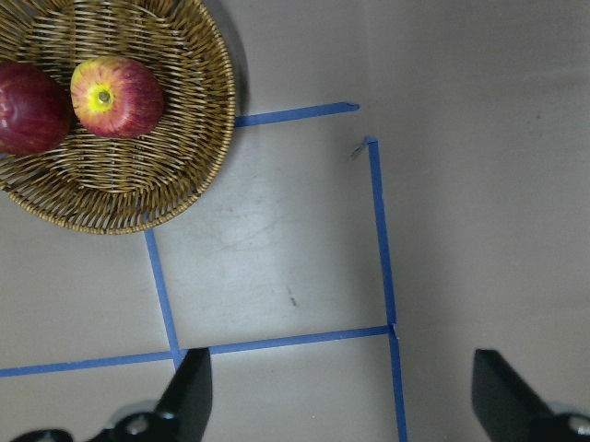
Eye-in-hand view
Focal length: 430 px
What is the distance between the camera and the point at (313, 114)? 41.3 centimetres
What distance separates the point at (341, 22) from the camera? 39.3 centimetres
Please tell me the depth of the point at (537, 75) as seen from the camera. 40.2 centimetres
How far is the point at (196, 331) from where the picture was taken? 47.2 centimetres
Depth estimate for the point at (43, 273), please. 45.7 centimetres
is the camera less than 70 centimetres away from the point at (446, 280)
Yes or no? yes
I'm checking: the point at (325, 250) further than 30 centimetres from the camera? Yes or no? yes
